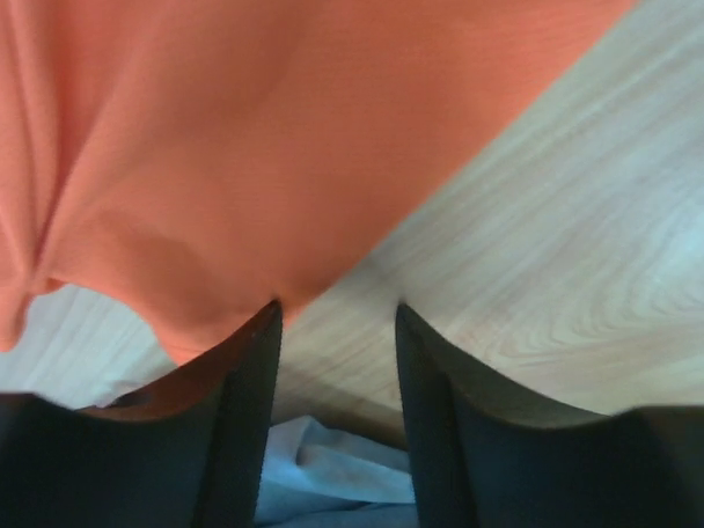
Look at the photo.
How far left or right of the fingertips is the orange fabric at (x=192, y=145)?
Roughly 0.034 m left for the orange fabric at (x=192, y=145).

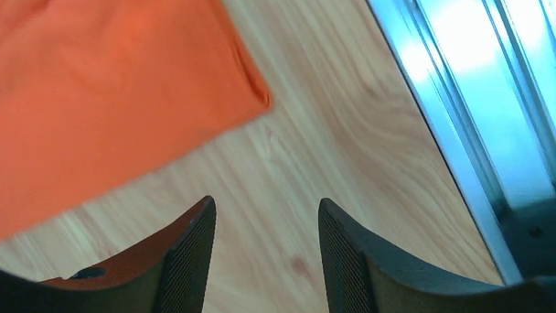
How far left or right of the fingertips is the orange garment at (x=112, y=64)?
Roughly 0.098 m left for the orange garment at (x=112, y=64).

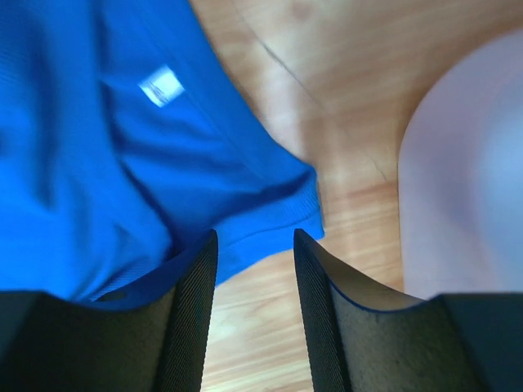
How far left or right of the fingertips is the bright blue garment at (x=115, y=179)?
Roughly 0.079 m left for the bright blue garment at (x=115, y=179).

